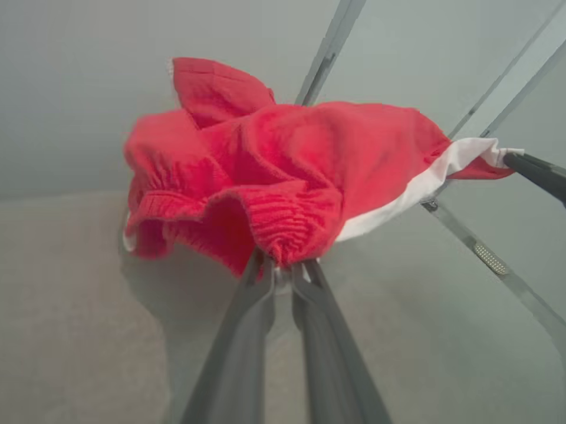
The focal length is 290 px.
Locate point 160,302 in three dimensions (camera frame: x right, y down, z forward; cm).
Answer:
(-11.2, 8.4, 26.2)

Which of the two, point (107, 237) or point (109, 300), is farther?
point (107, 237)

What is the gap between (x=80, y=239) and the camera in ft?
0.88

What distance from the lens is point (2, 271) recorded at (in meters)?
0.23

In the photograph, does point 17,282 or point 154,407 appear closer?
point 154,407

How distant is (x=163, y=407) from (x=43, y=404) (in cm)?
7.4

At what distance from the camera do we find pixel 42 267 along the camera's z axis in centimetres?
24.2

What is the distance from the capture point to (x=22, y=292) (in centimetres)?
22.3

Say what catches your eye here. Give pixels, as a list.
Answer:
- red garment (288, 171)

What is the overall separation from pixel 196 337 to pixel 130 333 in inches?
2.08

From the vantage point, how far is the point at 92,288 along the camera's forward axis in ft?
0.81

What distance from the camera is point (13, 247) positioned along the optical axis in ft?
0.81

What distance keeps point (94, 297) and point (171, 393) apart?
0.348 feet

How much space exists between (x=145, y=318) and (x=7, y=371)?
0.09 metres

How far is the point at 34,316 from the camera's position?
0.21 meters

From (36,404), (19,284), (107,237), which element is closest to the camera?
(36,404)

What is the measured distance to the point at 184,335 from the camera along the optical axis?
0.806ft

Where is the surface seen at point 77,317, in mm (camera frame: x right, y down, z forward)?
(-163, 84, 225)
